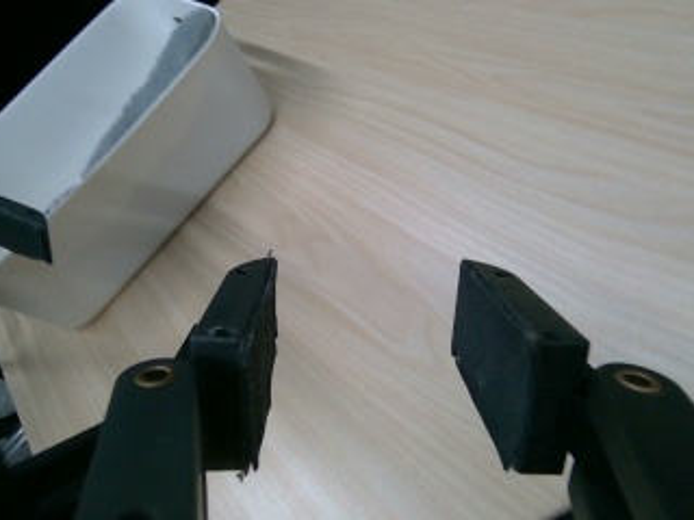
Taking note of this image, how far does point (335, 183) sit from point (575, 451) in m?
0.29

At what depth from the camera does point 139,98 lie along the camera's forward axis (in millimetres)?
484

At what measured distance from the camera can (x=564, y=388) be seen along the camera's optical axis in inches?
2.85

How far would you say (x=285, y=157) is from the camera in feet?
1.25

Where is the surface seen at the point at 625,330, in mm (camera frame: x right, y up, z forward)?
(131, -33, 228)

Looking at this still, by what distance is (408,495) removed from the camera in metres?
0.23

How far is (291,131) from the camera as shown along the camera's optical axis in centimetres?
39.5

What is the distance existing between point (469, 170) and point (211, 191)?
214 mm

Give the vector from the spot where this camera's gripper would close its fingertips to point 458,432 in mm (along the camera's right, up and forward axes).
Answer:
(52, -78, 122)

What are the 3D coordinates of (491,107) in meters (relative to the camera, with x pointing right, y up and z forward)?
(0.097, 0.103, 0.324)

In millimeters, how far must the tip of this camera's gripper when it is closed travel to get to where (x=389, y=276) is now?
181

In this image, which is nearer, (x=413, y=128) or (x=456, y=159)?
(x=456, y=159)

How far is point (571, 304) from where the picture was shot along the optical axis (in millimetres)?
243

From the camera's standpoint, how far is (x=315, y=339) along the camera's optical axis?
11.43 inches

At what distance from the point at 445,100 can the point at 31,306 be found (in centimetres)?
33.3

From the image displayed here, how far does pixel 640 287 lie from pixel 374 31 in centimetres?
30.5

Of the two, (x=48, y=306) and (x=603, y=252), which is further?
(x=48, y=306)

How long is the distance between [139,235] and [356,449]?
0.23 meters

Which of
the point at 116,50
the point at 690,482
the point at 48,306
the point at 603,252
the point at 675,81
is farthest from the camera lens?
the point at 116,50

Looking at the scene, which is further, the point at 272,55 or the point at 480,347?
the point at 272,55

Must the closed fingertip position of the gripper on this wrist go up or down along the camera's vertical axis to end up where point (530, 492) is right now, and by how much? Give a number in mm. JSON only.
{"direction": "down", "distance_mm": 96}

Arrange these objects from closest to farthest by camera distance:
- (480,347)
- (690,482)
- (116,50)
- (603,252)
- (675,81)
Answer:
(690,482)
(480,347)
(603,252)
(675,81)
(116,50)

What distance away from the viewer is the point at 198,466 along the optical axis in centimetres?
5.2

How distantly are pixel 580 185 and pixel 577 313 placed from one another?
77 millimetres

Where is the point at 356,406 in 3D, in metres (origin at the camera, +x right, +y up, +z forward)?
(0.005, -0.081, 0.260)

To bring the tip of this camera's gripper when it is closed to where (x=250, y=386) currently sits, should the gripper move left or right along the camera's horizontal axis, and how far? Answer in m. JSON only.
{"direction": "left", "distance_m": 0.017}

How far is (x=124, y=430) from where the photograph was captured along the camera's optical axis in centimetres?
5.6
